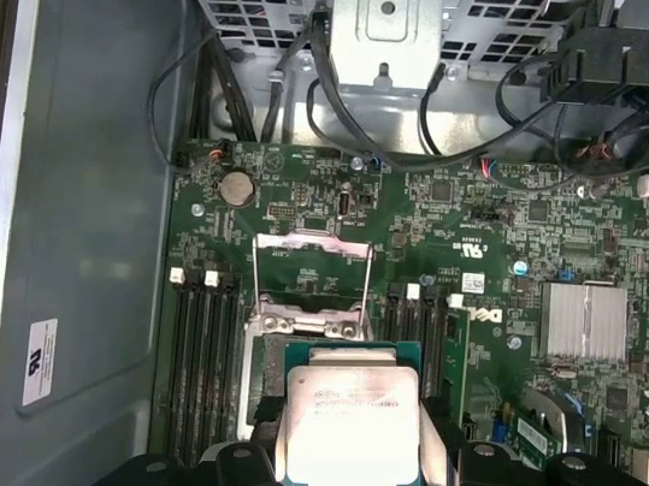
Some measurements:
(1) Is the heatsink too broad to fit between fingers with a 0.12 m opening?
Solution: No.
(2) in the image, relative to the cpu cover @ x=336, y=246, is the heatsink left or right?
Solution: Right.
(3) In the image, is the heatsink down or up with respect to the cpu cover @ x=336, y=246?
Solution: Down.
